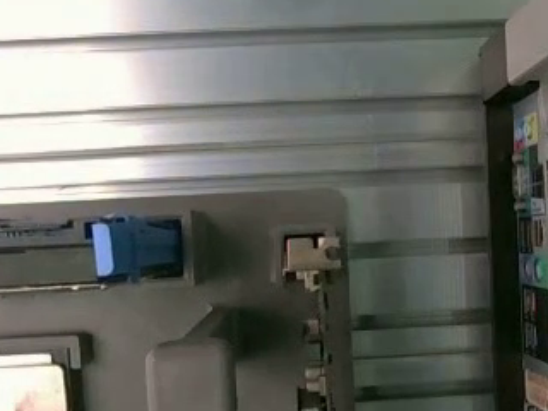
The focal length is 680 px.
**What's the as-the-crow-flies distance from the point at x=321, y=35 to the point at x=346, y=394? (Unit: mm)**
197 mm

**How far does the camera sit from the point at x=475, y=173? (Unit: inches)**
14.6 in

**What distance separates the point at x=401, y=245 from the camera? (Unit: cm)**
37.0 cm

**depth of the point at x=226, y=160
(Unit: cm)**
37.4 cm

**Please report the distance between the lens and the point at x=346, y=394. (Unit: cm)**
36.0 cm

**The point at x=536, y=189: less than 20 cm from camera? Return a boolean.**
false

